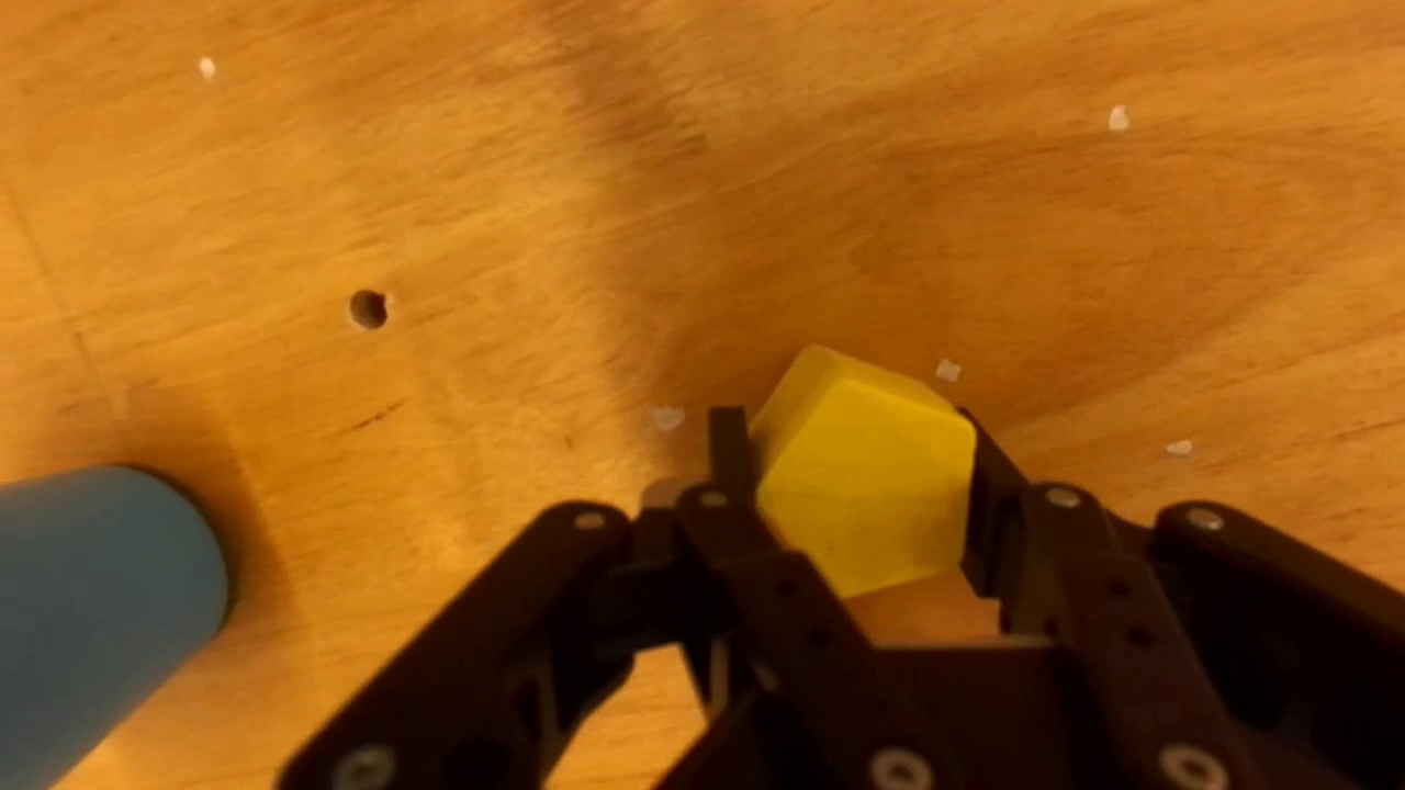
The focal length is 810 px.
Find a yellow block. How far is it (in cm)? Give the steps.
Location: (873, 483)
Opposite edges: (758, 463), (969, 487)
Apparent size = √((969 − 758)² + (487 − 463)²) = 212 px
True size ≈ 3.7 cm
Distance from the camera = focal length × true size / apparent size = 810 × 3.7 / 212 = 14.1 cm
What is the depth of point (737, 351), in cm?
17.3
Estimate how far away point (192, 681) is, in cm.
21.4
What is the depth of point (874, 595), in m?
0.180
